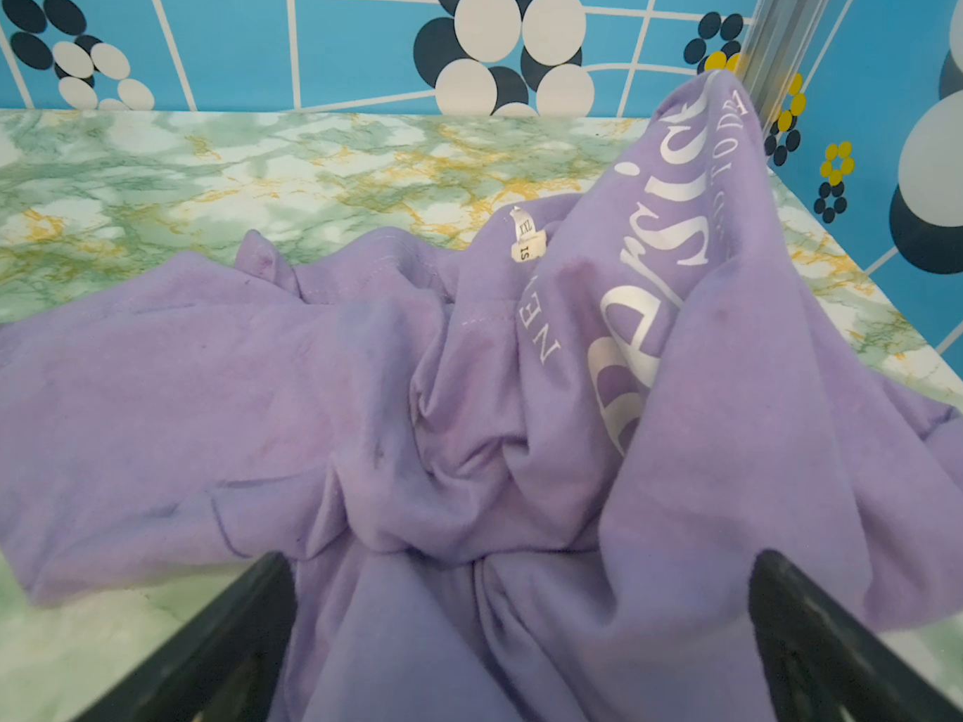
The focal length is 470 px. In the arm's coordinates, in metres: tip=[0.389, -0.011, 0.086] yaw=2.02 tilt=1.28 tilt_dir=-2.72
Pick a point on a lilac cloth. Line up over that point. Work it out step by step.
Lilac cloth: pixel (522, 451)
Going straight down, the gripper lands at: (492, 651)
Offset right in the image ≈ 0.007 m
Offset up in the image ≈ 0.043 m
Image right, in the arm's axes = (cos(yaw), sin(yaw)) = (cos(2.02), sin(2.02)) = (-0.434, 0.901)
Image up, in the arm's axes = (-sin(yaw), cos(yaw)) = (-0.901, -0.434)
Move = offset right × image right + offset up × image up = 0.007 × (-0.434, 0.901) + 0.043 × (-0.901, -0.434) = (-0.042, -0.012) m
Goal = tip + move = (0.389, -0.011) + (-0.042, -0.012) = (0.347, -0.023) m
Distance to move = √((-0.042)² + (-0.012)²) = 0.044 m
Lined up to begin with (within 0.02 m)? 0.044 ≥ 0.02, so no
